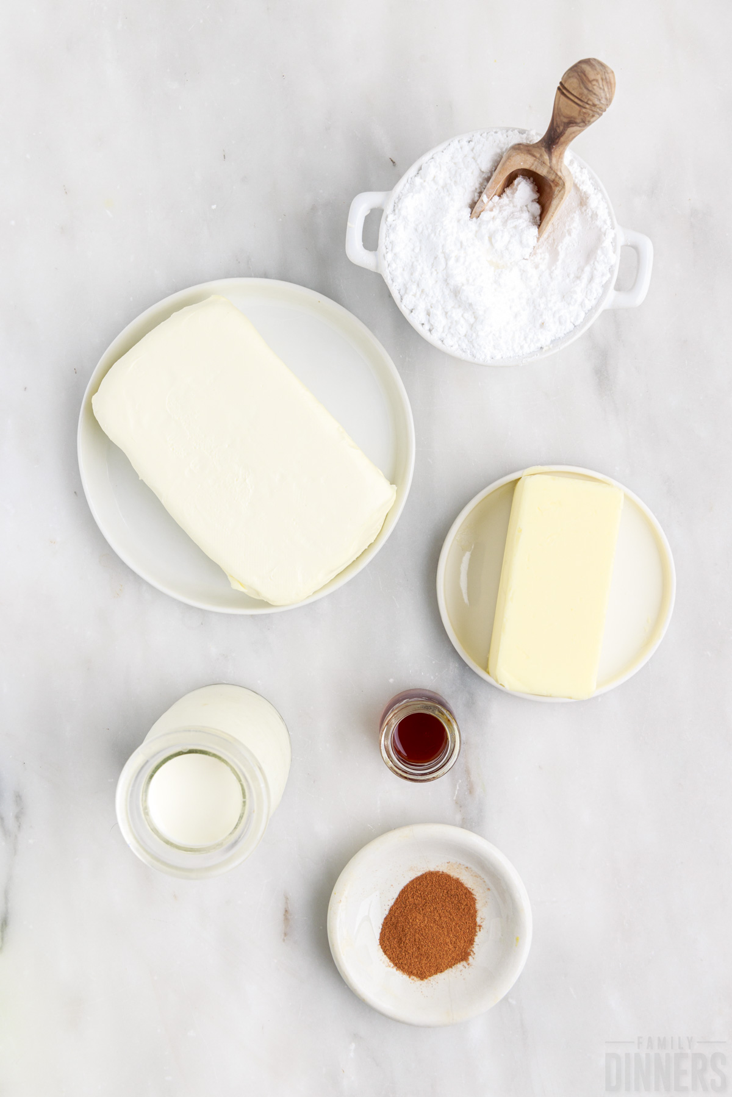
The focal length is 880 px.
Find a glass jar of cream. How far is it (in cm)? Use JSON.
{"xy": [204, 782], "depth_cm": 34.2}
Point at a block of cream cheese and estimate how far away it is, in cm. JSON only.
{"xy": [241, 452], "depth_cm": 33.4}
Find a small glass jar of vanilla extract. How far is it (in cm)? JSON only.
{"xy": [419, 735], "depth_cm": 37.7}
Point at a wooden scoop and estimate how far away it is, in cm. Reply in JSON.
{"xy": [554, 142], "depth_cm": 32.6}
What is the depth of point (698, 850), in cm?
39.9
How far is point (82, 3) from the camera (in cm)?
38.0
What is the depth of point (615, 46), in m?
0.390
